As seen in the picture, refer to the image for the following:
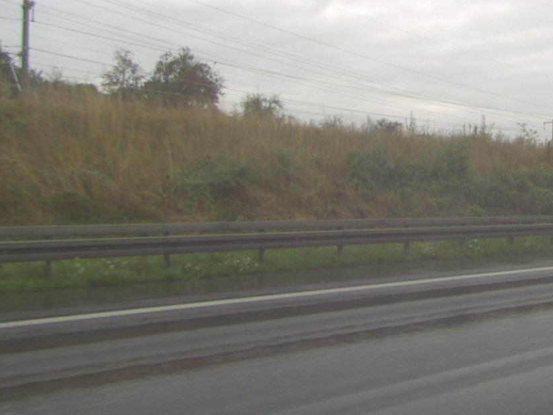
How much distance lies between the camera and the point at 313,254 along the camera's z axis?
46.0 feet

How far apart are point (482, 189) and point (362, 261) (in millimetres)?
10055

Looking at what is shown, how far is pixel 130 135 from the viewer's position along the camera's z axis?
19.1 metres

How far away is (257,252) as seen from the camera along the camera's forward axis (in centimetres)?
1363

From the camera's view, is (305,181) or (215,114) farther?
(215,114)

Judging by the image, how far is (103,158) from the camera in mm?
17339

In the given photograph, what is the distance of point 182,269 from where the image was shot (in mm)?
12318

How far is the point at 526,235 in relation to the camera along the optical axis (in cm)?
1875

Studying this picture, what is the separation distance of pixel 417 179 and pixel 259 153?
5369 mm

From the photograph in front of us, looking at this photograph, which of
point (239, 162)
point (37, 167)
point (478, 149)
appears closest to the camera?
point (37, 167)

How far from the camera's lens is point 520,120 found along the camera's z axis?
30.3 meters

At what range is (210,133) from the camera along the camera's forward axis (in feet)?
68.1

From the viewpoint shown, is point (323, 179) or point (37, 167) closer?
point (37, 167)

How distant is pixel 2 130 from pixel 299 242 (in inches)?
324

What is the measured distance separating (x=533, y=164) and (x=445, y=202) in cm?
892

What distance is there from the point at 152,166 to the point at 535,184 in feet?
48.3

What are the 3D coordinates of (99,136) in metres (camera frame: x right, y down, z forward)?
(-4.60, -1.83, 18.62)

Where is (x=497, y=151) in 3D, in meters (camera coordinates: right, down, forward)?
(9.54, -2.32, 27.45)

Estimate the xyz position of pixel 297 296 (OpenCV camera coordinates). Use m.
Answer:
(0.32, 1.20, 9.41)

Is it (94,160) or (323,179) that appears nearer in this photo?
(94,160)

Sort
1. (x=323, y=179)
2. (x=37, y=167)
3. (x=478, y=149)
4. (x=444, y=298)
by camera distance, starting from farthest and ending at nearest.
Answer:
(x=478, y=149) > (x=323, y=179) > (x=37, y=167) > (x=444, y=298)

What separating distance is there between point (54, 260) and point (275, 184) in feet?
23.6

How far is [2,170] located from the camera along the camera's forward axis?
15801mm
